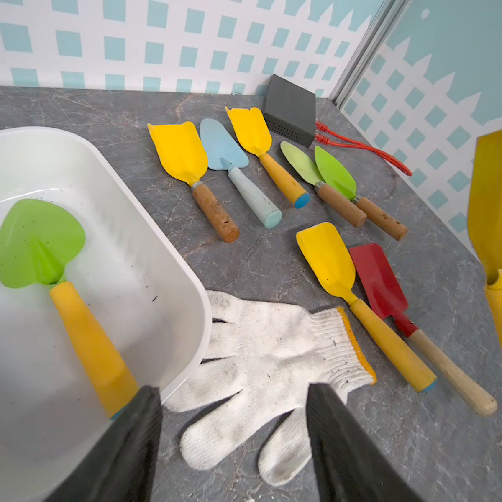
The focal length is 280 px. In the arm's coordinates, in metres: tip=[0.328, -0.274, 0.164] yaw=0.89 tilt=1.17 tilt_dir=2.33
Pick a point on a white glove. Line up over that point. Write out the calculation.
White glove: at (277, 347)
Spot straight below the gripper: (168, 447)
Gap right in the picture ≈ 0.095 m
Gap up in the picture ≈ 0.077 m
Picture right, in the arm's axes = (cos(yaw), sin(yaw)) = (cos(0.89), sin(0.89)) = (0.629, 0.777)
Picture up, in the arm's axes = (-sin(yaw), cos(yaw)) = (-0.777, 0.629)
Move = gap right * picture right + gap up * picture up = 0.095 * (0.629, 0.777) + 0.077 * (-0.777, 0.629) = (0.000, 0.122) m
New position = tip + move = (0.328, -0.274) + (0.000, 0.122) = (0.328, -0.152) m
Length of the move = sqrt(0.000^2 + 0.122^2) = 0.122 m
Lined up to begin with (within 0.02 m)? 0.122 >= 0.02, so no
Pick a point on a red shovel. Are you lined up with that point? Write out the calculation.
Red shovel: at (380, 285)
Spot straight below the gripper: (168, 447)
Gap right in the picture ≈ 0.256 m
Gap up in the picture ≈ 0.172 m
Picture right, in the arm's axes = (cos(yaw), sin(yaw)) = (cos(0.89), sin(0.89)) = (0.629, 0.777)
Picture up, in the arm's axes = (-sin(yaw), cos(yaw)) = (-0.777, 0.629)
Move = gap right * picture right + gap up * picture up = 0.256 * (0.629, 0.777) + 0.172 * (-0.777, 0.629) = (0.027, 0.307) m
New position = tip + move = (0.328, -0.274) + (0.027, 0.307) = (0.355, 0.033) m
Length of the move = sqrt(0.027^2 + 0.307^2) = 0.308 m
Lined up (within 0.02 m)? 0.308 >= 0.02, so no
